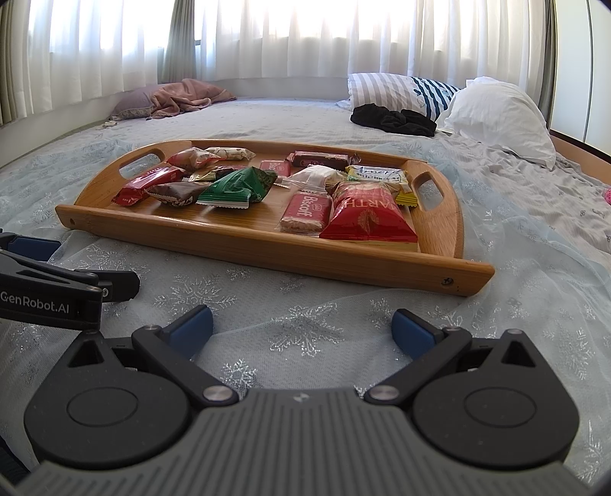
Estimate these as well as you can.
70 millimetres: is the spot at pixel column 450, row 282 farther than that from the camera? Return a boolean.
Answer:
True
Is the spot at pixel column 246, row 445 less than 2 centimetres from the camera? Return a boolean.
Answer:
False
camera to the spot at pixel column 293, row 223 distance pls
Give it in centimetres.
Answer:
20.9
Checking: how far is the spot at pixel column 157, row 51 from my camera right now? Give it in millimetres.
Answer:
1232
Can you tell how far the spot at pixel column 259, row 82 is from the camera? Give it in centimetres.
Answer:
155.0
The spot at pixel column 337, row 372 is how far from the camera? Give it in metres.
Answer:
0.118
